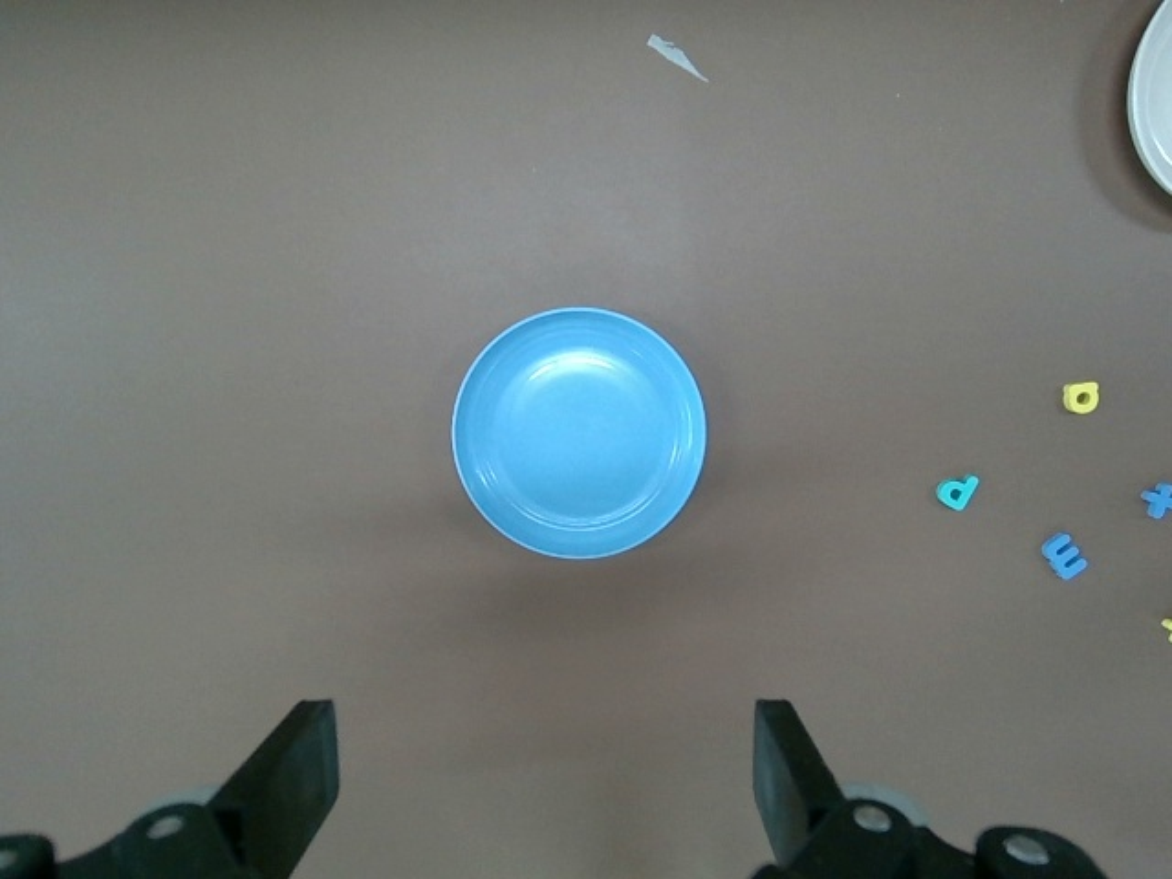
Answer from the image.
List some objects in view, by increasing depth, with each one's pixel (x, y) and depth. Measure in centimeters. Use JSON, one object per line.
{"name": "white paper scrap", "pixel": [669, 50], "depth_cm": 53.2}
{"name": "blue plate", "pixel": [579, 433], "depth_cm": 56.9}
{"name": "yellow letter", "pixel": [1079, 398], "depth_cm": 57.6}

